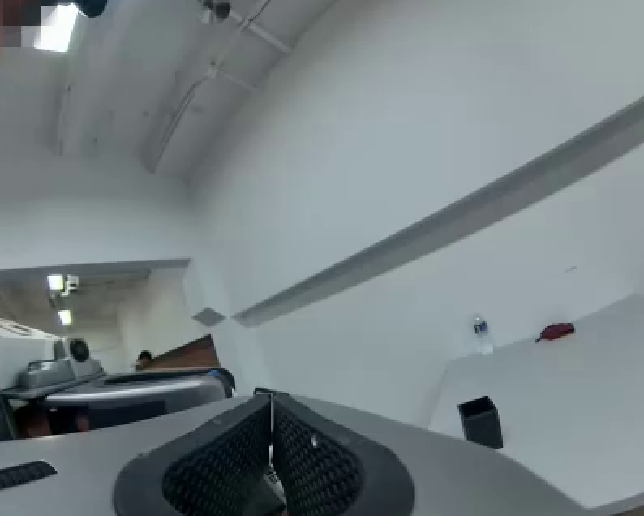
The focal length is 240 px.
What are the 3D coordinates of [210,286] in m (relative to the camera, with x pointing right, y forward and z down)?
(-0.912, 1.856, 0.231)

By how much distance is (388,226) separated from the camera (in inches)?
46.58

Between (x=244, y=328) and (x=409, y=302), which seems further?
(x=244, y=328)

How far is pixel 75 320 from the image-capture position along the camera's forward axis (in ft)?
11.51

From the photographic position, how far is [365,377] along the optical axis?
4.565 feet

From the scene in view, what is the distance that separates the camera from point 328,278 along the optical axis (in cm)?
151.8

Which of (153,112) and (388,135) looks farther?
(153,112)

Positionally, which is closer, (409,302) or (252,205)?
(409,302)

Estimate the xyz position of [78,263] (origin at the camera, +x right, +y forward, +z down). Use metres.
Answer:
(-1.587, 1.123, 0.012)

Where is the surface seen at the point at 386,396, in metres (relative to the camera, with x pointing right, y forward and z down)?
(0.403, 1.317, 0.787)

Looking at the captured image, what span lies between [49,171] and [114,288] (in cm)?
310.0

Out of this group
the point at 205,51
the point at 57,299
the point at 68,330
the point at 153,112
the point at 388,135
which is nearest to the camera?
the point at 388,135

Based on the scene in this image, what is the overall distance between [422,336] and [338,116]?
1249 millimetres

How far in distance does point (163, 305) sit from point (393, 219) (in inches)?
122.21

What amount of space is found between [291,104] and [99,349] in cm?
592.4

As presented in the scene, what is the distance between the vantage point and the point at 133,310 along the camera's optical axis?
12.053 feet

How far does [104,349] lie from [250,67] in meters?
5.89

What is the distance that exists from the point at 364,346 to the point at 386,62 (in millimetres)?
1544

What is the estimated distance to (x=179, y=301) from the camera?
2.54 metres

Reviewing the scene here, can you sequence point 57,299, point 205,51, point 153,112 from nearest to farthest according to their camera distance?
point 205,51
point 153,112
point 57,299

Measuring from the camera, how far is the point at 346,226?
129.9 centimetres

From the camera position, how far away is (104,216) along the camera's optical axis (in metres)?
1.39

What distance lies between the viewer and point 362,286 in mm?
1404
